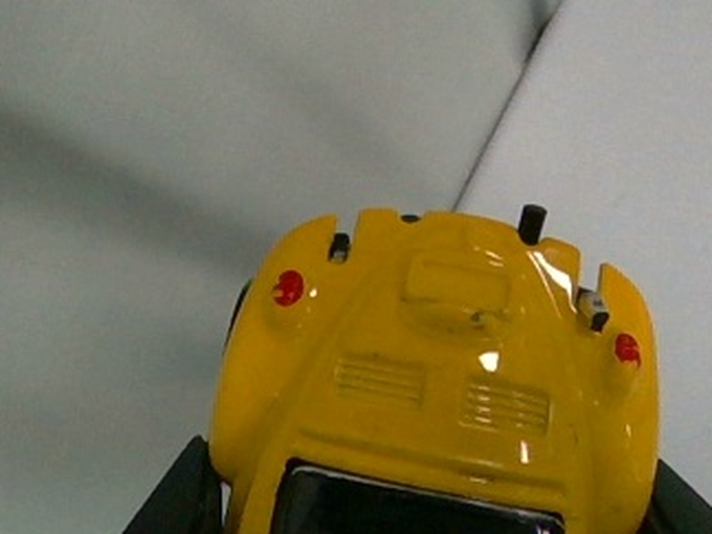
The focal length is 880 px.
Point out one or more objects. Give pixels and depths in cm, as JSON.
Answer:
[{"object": "yellow beetle toy", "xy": [434, 471], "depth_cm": 7.8}]

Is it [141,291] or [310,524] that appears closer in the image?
[310,524]

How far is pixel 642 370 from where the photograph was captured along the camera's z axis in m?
0.083

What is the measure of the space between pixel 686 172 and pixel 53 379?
27.5 cm

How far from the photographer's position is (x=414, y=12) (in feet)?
0.967

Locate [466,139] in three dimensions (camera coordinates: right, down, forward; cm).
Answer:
(4.8, -5.6, 38.6)

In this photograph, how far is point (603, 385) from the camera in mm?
82

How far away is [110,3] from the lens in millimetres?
185

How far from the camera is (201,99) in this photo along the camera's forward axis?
0.220 meters

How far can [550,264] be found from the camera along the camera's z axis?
85 millimetres

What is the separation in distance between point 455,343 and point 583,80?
0.353 m

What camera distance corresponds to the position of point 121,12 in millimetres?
188

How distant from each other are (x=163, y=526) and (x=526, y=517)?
3.2 centimetres

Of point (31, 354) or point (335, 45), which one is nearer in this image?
point (31, 354)

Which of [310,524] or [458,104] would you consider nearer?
[310,524]

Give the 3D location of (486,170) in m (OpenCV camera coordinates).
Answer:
(0.061, -0.046, 0.417)

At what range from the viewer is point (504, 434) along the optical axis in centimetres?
7.8
